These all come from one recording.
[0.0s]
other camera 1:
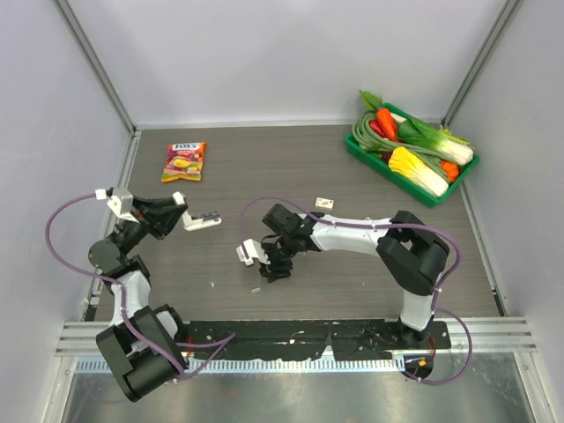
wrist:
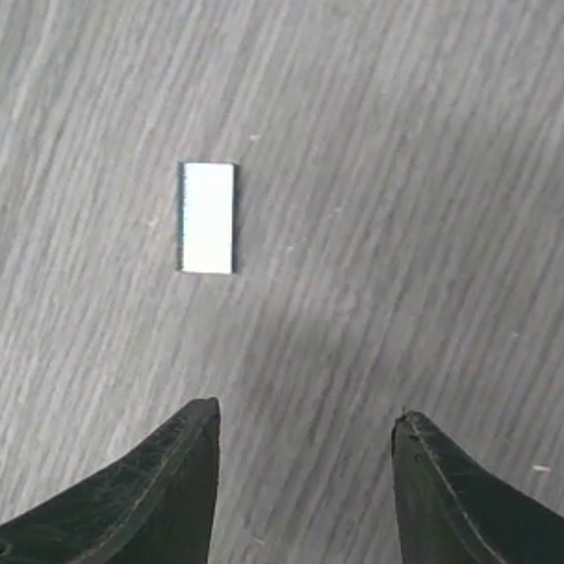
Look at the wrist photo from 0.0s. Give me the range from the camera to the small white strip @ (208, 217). It's roughly 168 millimeters from the lens.
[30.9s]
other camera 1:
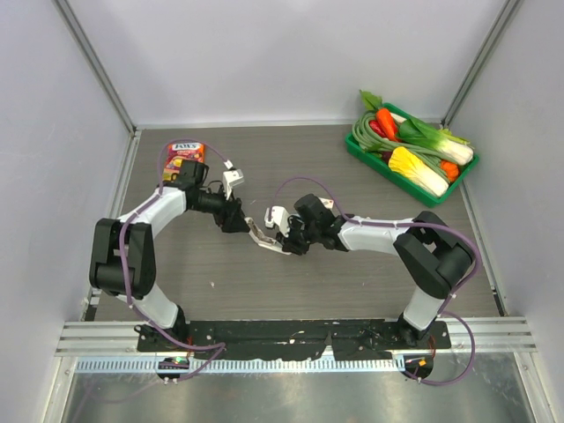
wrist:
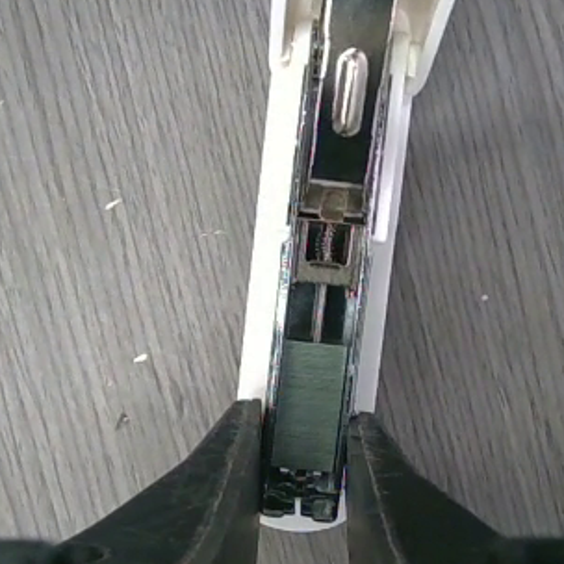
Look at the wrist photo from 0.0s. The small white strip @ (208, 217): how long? Maybe 25 millimeters.
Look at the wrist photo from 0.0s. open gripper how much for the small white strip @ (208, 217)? Probably around 13 millimeters.
